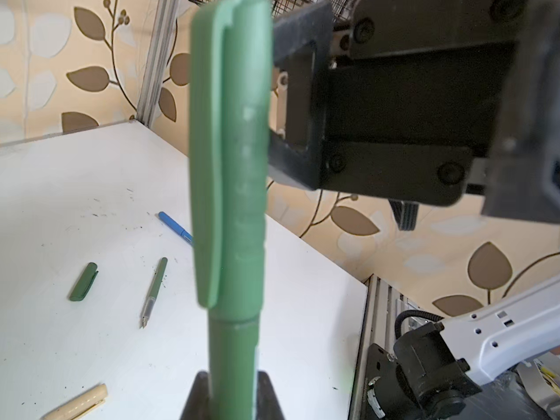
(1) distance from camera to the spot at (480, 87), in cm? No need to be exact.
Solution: Roughly 11 centimeters.
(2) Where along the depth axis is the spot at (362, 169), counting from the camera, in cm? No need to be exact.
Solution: Roughly 13 centimeters.
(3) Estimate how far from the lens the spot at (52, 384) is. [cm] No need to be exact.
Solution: Roughly 27 centimeters.
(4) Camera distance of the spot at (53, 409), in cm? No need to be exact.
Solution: Roughly 26 centimeters.
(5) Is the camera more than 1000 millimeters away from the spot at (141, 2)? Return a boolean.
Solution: False
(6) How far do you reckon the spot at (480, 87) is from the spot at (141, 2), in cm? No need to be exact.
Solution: Roughly 75 centimeters.
